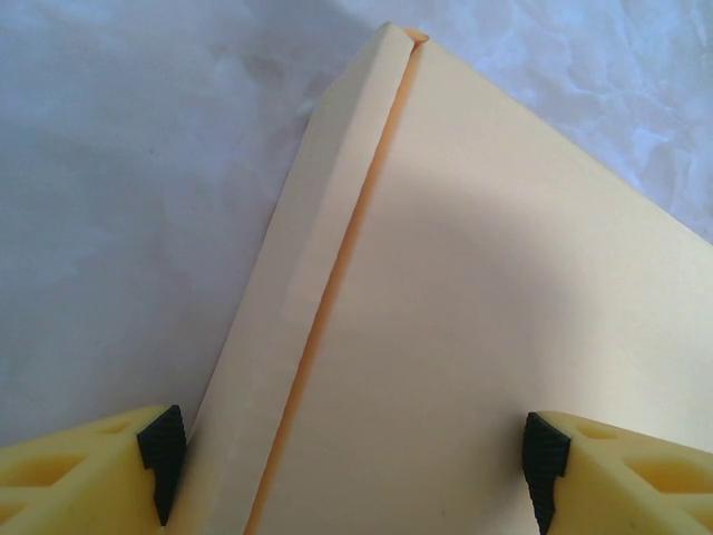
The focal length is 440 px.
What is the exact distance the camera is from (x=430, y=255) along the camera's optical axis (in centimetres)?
8.2

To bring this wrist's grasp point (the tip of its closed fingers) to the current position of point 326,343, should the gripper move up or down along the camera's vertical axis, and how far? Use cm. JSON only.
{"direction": "up", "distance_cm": 2.2}

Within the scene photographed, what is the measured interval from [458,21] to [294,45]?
53 mm

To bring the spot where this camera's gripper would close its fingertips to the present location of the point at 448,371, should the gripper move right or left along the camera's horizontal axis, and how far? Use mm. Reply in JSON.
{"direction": "right", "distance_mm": 18}

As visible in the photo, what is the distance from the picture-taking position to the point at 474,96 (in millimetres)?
86

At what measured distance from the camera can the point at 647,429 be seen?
0.347 ft

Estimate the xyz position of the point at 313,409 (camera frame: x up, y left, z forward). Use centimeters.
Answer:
(-2.3, 0.6, 7.4)

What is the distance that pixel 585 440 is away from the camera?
0.243 feet

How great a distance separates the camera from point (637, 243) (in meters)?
0.103

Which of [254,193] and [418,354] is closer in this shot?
[418,354]

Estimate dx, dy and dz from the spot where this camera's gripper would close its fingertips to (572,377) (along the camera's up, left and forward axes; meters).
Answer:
(0.011, -0.048, 0.002)

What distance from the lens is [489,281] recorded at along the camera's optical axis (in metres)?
0.087

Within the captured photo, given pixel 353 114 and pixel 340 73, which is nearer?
pixel 353 114

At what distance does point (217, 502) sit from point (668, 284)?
0.112 metres

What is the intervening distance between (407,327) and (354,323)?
1.0 cm

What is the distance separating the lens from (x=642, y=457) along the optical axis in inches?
2.75

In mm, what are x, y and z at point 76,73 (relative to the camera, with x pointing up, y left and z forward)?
(41, 56, 89)

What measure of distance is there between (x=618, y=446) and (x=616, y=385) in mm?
33

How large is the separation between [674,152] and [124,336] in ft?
0.678

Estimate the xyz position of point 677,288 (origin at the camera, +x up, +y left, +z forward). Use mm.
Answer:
(-4, -82, 109)

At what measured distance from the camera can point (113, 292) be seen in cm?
9.2

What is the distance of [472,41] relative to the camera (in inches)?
5.16

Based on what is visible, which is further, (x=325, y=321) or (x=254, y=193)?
(x=254, y=193)

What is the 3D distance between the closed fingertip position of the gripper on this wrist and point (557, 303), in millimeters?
52

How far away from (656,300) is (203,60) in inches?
4.78
